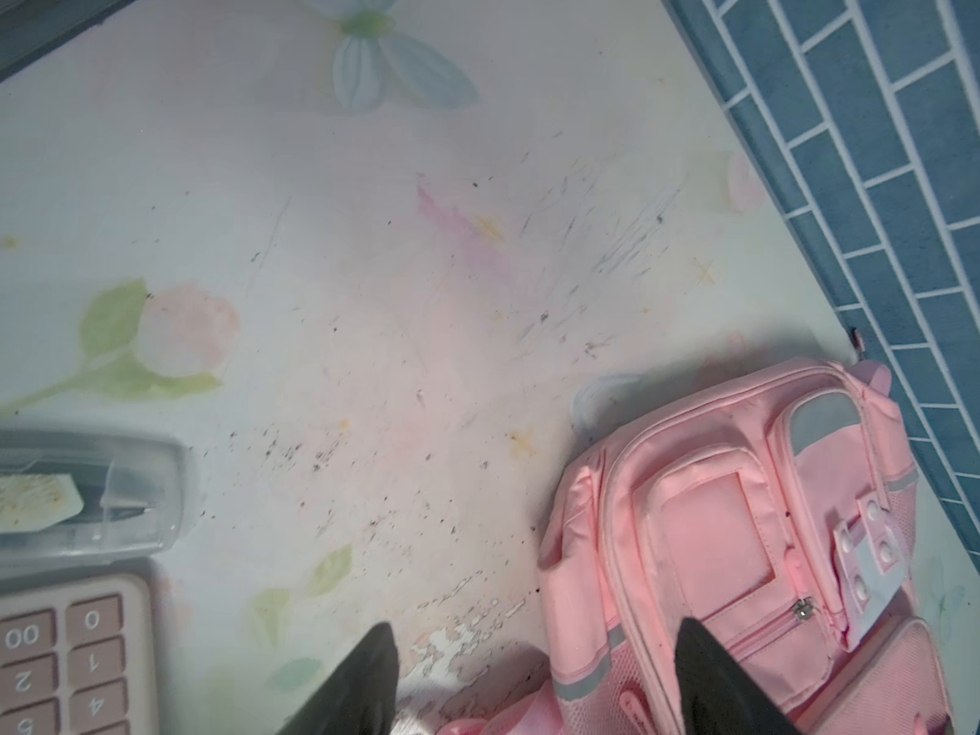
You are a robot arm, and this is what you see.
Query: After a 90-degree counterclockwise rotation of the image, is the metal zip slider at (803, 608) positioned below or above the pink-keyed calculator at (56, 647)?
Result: Above.
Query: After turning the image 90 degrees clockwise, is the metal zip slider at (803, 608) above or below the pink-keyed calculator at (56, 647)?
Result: Below.
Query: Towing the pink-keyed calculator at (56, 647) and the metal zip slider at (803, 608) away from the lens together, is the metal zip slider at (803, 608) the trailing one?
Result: No.
